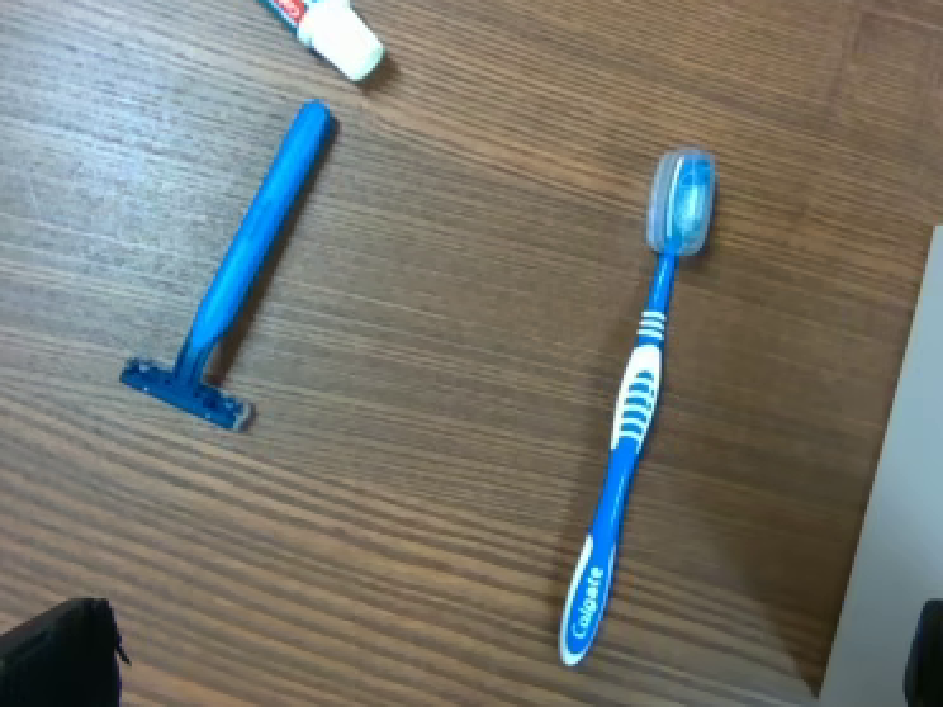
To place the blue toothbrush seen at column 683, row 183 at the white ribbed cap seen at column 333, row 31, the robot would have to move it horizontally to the left in the image.
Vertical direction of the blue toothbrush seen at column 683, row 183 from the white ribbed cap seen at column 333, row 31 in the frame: down
